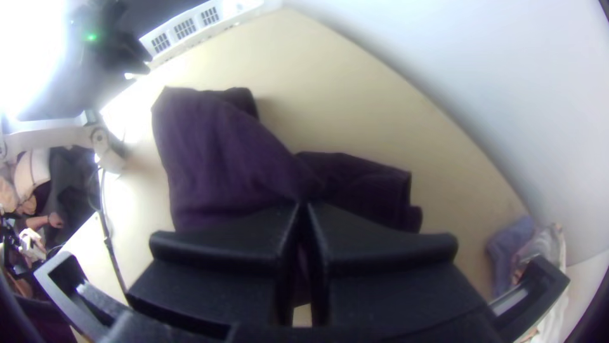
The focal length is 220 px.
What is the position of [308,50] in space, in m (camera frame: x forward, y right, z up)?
(0.526, 0.009, 0.245)

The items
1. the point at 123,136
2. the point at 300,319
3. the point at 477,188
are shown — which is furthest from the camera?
the point at 123,136

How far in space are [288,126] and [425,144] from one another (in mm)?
267

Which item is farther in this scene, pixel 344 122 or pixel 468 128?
pixel 468 128

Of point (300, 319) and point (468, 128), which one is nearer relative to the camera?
point (300, 319)

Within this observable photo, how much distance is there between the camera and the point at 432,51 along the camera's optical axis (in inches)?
20.78

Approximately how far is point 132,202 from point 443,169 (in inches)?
24.15

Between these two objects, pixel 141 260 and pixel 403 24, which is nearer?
pixel 141 260

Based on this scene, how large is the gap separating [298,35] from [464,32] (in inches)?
18.52

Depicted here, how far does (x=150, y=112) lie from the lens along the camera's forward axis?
44.2cm

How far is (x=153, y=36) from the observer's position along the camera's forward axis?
727 millimetres

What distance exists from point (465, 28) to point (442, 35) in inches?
3.23

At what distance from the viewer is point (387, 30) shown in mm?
633

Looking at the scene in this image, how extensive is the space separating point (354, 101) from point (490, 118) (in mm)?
430

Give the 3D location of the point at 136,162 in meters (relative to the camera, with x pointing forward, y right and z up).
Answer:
(0.372, -0.369, -0.038)

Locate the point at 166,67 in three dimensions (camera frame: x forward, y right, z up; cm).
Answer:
(53.1, -41.9, 23.7)

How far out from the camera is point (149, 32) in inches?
28.84

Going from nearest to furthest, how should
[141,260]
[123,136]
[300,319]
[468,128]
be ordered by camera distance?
[300,319] → [141,260] → [123,136] → [468,128]

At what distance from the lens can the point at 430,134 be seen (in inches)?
15.33

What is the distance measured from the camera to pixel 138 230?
0.300 m

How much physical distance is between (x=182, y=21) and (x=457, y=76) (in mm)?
1122

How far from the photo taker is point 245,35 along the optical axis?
0.579 m

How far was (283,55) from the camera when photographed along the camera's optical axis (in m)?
0.518
